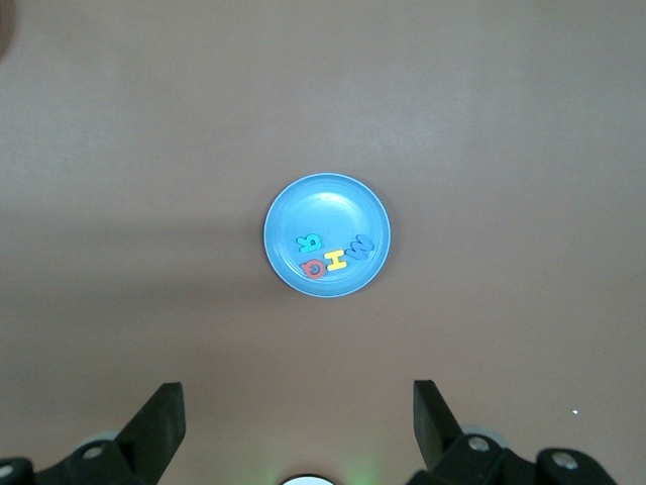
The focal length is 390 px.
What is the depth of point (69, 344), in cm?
67.4
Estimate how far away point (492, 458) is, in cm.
9.8
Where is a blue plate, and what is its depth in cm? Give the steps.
Location: (326, 224)
Opposite edges: (264, 234), (390, 234)
Span in the image = 390 - 264 = 126 px
Real span: about 19.6 cm
Depth = focal length * real span / span in the image = 390 * 19.6 / 126 = 60.7 cm
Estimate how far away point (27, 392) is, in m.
0.692
